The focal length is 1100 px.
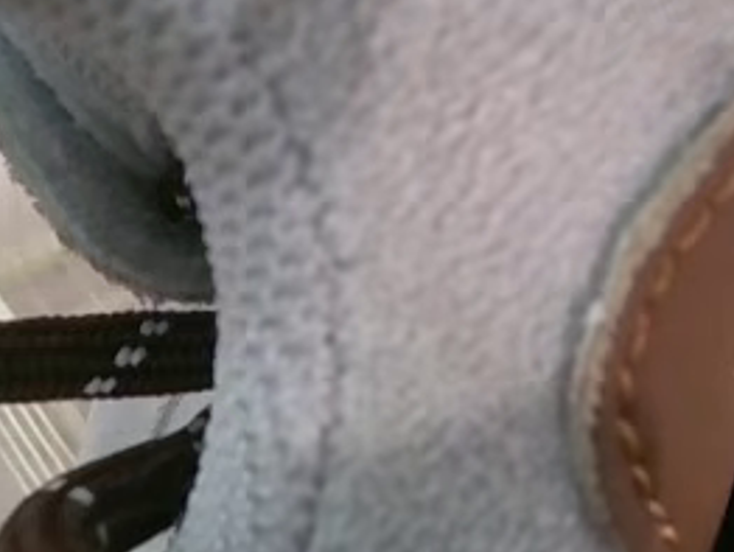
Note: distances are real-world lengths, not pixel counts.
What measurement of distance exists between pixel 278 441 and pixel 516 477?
1.2 centimetres

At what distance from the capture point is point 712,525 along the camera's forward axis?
0.206 feet

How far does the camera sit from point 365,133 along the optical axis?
0.05 m

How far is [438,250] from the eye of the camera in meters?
0.05

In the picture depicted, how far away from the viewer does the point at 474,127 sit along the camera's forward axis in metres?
0.05

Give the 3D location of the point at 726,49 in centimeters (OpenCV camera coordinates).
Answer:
(1.8, -1.1, 5.3)

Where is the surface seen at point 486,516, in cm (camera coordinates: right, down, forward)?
(0.6, 1.2, 5.7)

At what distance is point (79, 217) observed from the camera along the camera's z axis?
69 mm

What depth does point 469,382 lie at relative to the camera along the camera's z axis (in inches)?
2.13

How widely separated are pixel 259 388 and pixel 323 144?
12mm

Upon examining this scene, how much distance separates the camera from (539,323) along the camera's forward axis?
0.05 metres

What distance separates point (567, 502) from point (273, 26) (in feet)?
0.09

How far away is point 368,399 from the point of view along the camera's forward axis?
53 mm

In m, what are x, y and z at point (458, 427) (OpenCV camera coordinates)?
(0.004, 0.007, 0.055)

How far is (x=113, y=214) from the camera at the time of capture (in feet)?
0.23
